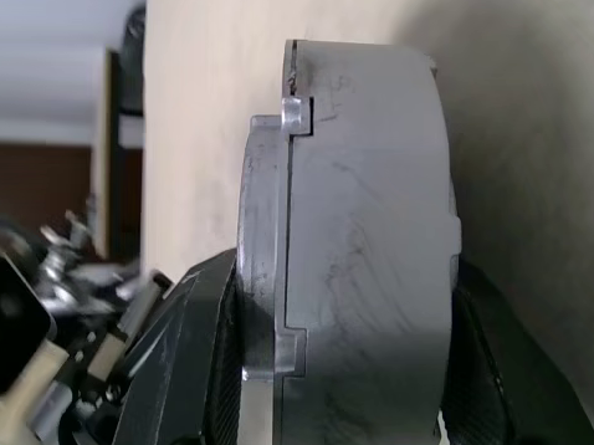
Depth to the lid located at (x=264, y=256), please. The camera is 75mm from the lid located at (x=264, y=256).
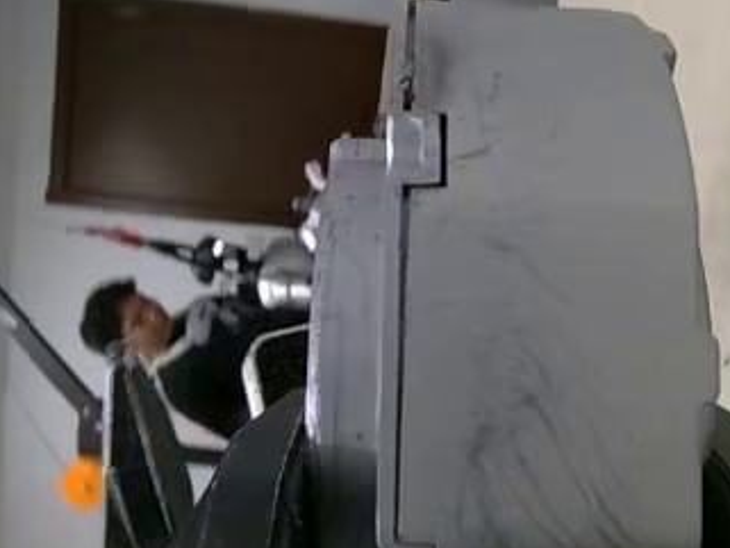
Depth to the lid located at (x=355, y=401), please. The camera is 77mm from the lid located at (x=355, y=401).
